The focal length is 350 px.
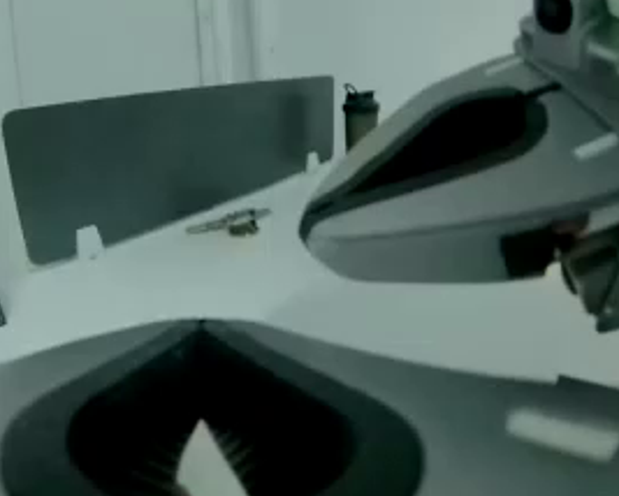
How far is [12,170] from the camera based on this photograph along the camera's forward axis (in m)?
0.344

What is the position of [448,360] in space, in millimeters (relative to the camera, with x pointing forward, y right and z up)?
(377, 142, -115)

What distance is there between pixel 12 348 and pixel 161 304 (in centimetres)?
19.0

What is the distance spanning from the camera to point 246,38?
3.029ft

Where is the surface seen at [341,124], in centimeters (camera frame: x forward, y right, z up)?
(102.3, 10.8, 35.7)

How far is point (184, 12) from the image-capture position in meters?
0.731

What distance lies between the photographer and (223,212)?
2.260 ft

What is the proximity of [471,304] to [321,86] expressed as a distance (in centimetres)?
65.0

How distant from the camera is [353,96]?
2.651 feet

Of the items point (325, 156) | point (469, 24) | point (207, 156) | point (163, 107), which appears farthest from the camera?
point (325, 156)

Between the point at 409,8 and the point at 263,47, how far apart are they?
0.424 meters

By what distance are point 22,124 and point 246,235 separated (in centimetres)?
40.6

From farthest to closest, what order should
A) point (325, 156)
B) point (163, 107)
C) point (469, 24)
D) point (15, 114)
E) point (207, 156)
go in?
point (325, 156) > point (469, 24) > point (207, 156) > point (163, 107) > point (15, 114)

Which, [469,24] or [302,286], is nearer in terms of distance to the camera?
[302,286]

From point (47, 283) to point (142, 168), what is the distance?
241 millimetres

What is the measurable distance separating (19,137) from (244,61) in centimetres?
78.1

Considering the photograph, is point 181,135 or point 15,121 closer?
point 15,121

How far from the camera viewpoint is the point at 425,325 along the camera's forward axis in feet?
1.395

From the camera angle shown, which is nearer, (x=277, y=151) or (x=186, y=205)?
(x=186, y=205)

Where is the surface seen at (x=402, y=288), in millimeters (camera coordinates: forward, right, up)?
(490, 120, -54)

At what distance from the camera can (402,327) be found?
0.423 m

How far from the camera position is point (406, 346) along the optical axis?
15.60 inches

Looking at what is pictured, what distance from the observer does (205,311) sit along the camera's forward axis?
1.414 ft
